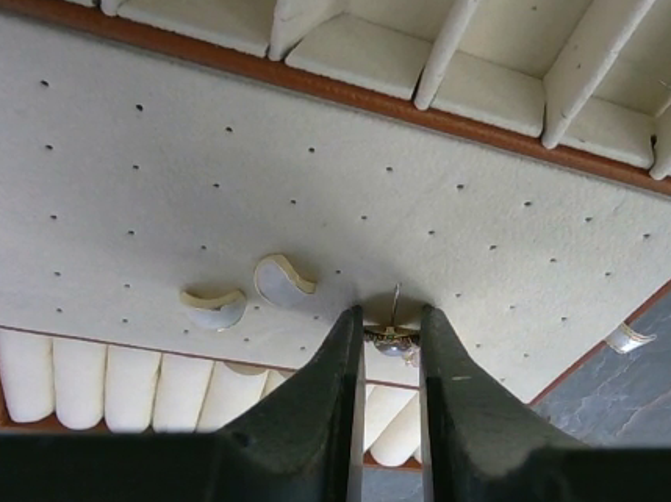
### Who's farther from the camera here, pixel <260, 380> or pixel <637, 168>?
pixel <260, 380>

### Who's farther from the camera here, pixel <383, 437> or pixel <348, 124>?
pixel <383, 437>

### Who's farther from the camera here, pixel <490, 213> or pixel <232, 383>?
pixel <232, 383>

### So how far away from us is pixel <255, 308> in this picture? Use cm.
~14.8 cm

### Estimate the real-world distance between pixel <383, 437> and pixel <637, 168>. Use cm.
~13.2 cm

